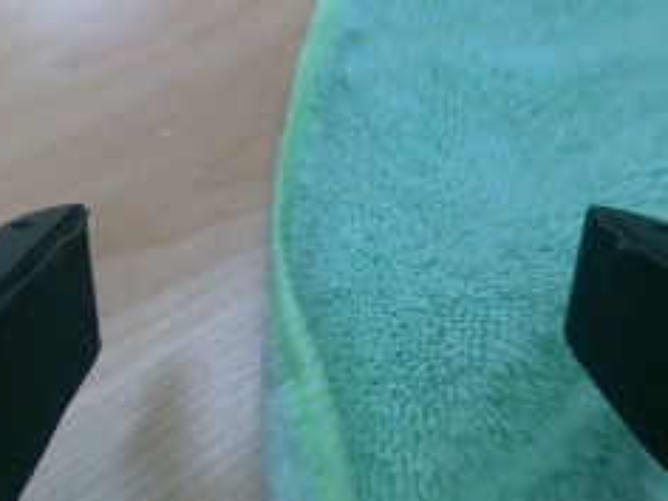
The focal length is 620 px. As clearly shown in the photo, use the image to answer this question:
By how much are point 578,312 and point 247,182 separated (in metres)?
0.086

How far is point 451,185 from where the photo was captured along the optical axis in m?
0.148

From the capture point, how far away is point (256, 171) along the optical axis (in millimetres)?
152

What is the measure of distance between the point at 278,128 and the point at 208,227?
0.033 m

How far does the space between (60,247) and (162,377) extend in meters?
0.053

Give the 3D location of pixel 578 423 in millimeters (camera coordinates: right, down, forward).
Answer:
(45, 32, 117)

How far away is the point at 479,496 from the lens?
111 mm

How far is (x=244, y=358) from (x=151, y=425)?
2.4cm

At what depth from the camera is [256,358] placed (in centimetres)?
13.2

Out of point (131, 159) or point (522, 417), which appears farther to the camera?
point (131, 159)

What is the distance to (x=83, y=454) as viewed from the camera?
12.2cm

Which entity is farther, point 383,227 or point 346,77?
point 346,77

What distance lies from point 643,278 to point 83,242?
0.077 meters

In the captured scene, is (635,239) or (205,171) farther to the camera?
(205,171)

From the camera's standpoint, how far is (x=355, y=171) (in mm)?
150

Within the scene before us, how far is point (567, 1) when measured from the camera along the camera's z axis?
7.17 inches

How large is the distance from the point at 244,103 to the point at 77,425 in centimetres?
8.9

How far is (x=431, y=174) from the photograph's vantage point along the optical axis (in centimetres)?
15.0

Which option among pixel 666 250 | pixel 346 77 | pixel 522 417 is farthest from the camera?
pixel 346 77

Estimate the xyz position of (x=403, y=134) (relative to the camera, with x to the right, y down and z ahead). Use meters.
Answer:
(0.017, -0.029, 0.157)

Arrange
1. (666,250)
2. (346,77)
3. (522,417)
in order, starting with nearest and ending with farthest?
(666,250)
(522,417)
(346,77)

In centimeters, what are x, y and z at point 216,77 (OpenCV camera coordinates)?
(-3.2, -4.7, 16.4)

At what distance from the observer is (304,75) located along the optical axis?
0.539 ft
